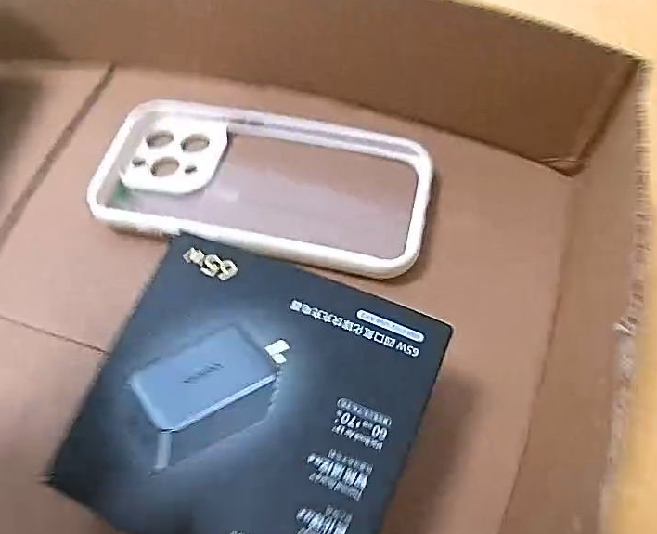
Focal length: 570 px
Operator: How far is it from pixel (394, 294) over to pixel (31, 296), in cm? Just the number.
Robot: 14.9
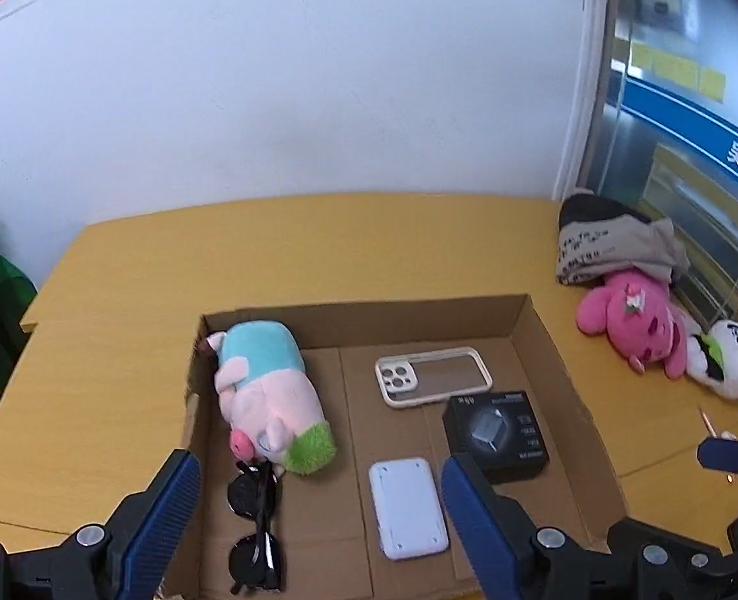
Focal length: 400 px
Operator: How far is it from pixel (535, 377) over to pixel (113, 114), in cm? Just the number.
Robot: 93.7
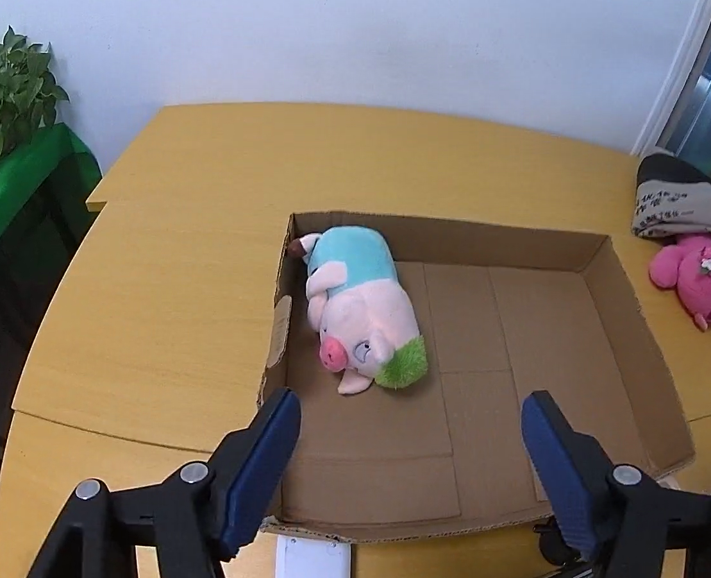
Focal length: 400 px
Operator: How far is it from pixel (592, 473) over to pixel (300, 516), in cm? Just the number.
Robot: 30.4
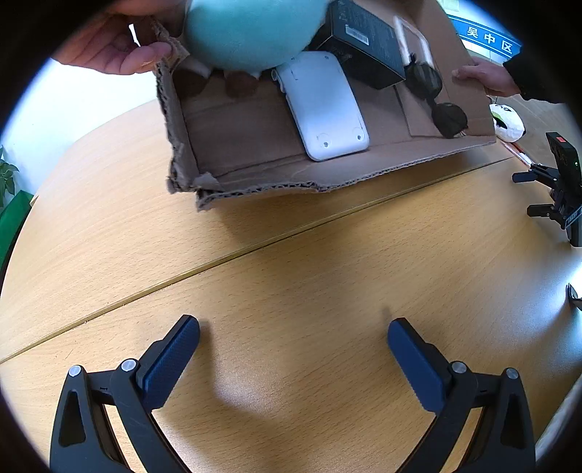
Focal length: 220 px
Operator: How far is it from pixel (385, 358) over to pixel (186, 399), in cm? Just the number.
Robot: 10.7
